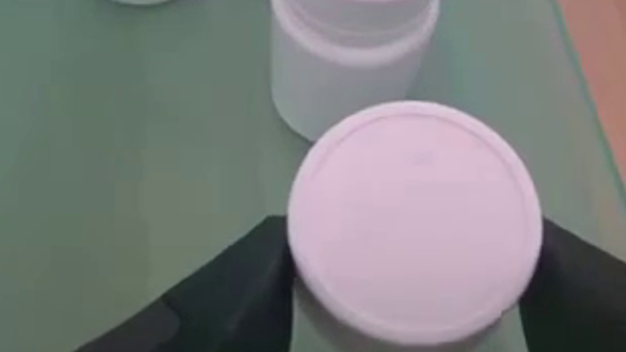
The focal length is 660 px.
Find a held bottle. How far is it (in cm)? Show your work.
Position in the image: (413, 222)
Opposite edges: (288, 223), (542, 223)
Size in the image = 542 − 288 = 254 px
Physical size ≈ 3.6 cm
Depth = focal length × physical size / size in the image = 660 × 3.6 / 254 = 9.4 cm
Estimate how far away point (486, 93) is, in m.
0.188
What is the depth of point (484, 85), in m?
0.189
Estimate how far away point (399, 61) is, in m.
0.142
